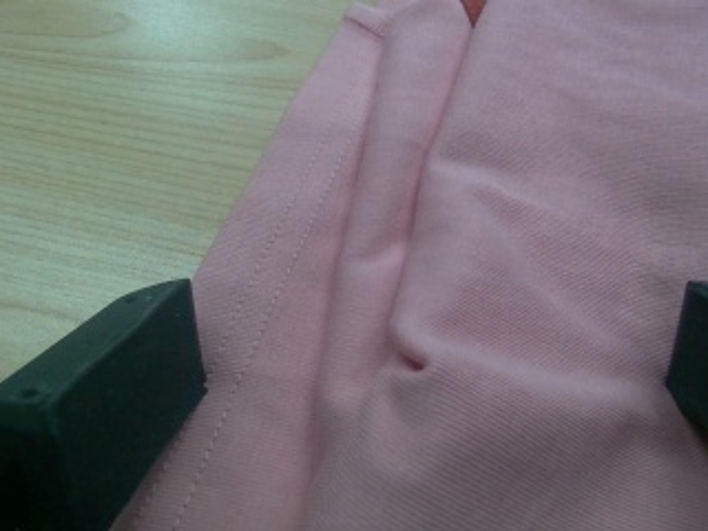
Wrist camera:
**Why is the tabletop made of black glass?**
It isn't; it has a light wood-grain look.

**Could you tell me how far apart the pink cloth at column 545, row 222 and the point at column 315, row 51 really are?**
roughly 95 millimetres

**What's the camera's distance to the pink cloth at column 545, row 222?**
roughly 97 millimetres

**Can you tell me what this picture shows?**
A pink cloth with folds and stitched seams lies on a light wood-grain surface, with dark gripper fingers at the left and right edges.

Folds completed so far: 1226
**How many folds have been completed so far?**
So far, 1226 folds have been completed.

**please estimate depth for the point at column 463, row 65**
roughly 116 millimetres

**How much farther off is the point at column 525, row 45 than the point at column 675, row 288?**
roughly 33 millimetres

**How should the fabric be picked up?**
Pinch a raised fold gently and lift slowly.

